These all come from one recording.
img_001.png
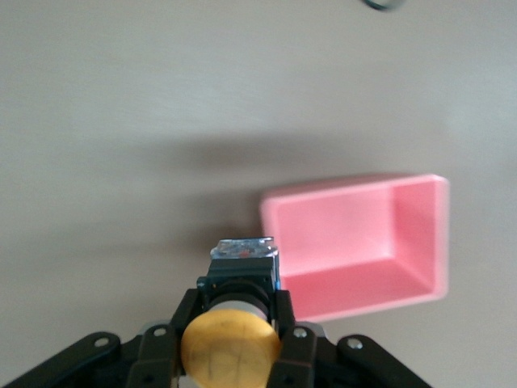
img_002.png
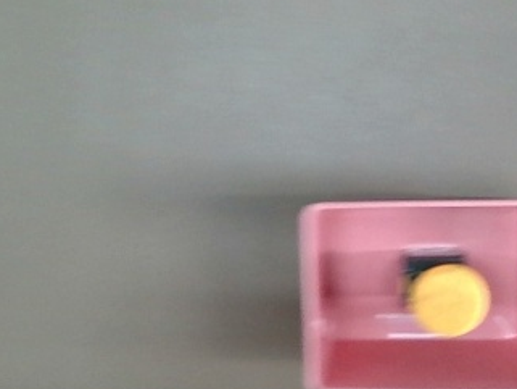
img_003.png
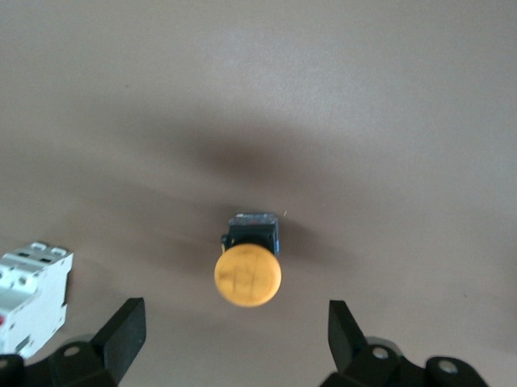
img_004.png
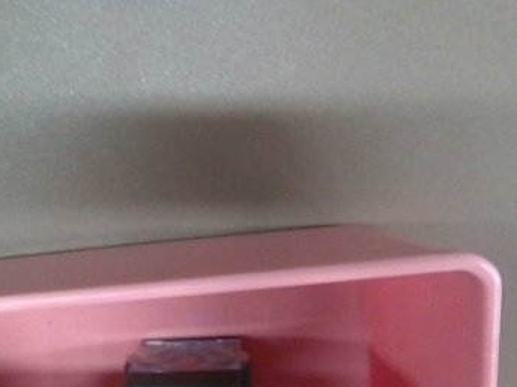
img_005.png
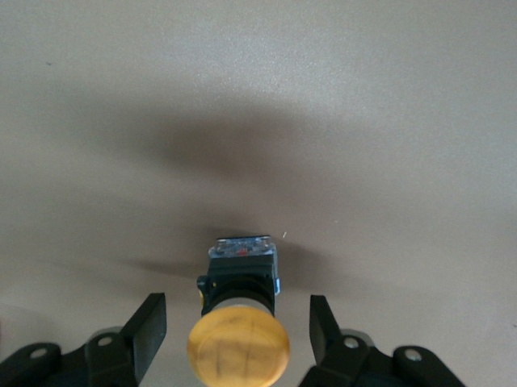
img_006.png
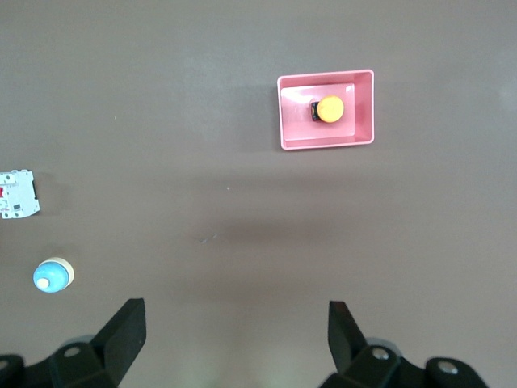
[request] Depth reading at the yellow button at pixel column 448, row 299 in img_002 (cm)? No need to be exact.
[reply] About 33 centimetres.
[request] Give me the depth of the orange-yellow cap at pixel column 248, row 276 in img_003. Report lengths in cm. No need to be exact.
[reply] About 18 centimetres.
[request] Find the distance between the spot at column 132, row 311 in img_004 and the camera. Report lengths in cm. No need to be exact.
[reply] About 19 centimetres.
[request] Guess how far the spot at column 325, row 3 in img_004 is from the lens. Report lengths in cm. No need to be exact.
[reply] About 18 centimetres.
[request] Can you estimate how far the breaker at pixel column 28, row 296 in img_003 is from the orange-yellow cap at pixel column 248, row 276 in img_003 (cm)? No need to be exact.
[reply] About 17 centimetres.
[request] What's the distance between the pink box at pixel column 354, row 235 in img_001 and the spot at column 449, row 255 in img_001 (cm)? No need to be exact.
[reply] About 12 centimetres.
